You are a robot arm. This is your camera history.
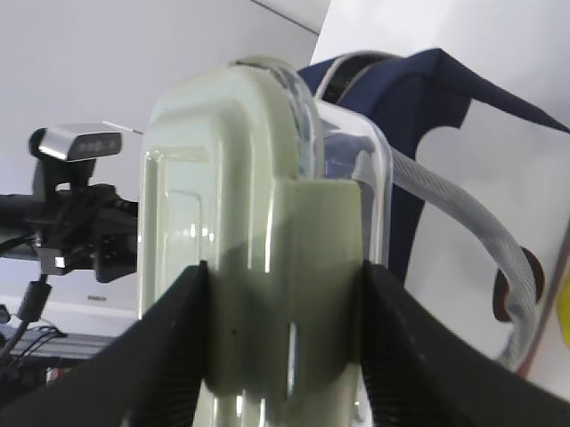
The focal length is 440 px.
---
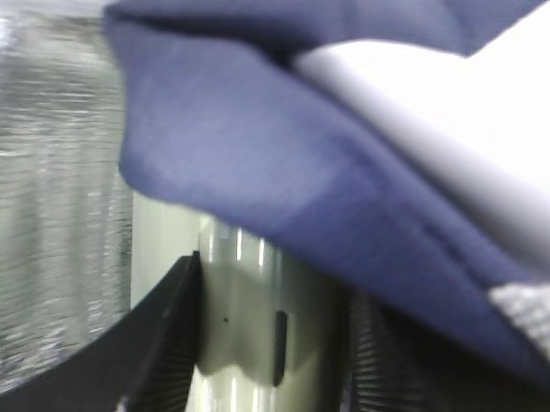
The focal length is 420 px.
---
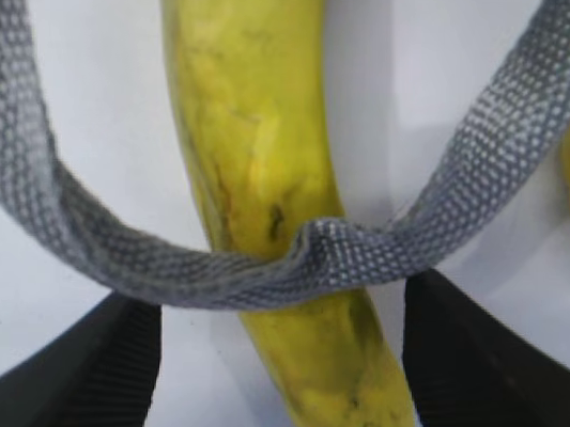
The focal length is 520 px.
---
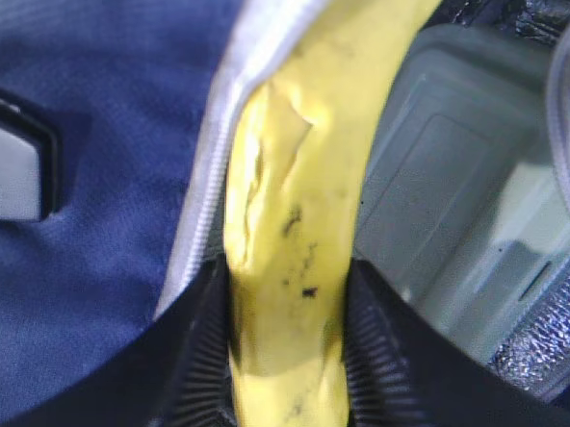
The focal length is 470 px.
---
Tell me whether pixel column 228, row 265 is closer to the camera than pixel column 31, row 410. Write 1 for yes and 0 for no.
0

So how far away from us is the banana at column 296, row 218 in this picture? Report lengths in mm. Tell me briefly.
Depth: 95 mm.

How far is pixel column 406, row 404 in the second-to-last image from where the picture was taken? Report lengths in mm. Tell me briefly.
Close to 135 mm.

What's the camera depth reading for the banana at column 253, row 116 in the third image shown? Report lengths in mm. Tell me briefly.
Depth: 100 mm.

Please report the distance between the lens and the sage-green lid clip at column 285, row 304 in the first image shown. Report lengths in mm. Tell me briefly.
Its depth is about 97 mm.

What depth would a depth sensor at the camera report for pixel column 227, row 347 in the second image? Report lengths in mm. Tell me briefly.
Depth: 105 mm.

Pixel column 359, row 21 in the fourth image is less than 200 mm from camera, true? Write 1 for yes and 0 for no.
1

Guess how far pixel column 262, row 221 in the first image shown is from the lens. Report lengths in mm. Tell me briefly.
About 101 mm.

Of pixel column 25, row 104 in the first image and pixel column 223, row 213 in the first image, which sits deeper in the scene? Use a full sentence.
It would be pixel column 25, row 104 in the first image.

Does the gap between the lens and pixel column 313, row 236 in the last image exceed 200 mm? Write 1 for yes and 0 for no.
0

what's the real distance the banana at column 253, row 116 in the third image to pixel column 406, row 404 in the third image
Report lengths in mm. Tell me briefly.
My estimate is 84 mm.

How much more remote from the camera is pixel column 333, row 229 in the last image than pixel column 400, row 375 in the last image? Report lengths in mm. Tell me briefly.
My estimate is 26 mm.

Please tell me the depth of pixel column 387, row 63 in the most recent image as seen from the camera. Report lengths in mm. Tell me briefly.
I'd say 92 mm.

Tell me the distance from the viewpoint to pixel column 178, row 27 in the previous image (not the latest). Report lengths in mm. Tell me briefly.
Maybe 97 mm.

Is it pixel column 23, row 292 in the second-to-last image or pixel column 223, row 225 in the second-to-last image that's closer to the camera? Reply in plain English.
Pixel column 223, row 225 in the second-to-last image, by the look of it.

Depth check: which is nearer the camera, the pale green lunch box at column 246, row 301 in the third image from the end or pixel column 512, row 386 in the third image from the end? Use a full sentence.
It looks like pixel column 512, row 386 in the third image from the end is nearer.

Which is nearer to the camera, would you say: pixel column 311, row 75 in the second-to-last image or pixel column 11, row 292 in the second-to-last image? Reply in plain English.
Pixel column 311, row 75 in the second-to-last image, by the look of it.

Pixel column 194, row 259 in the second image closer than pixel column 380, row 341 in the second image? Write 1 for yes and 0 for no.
0

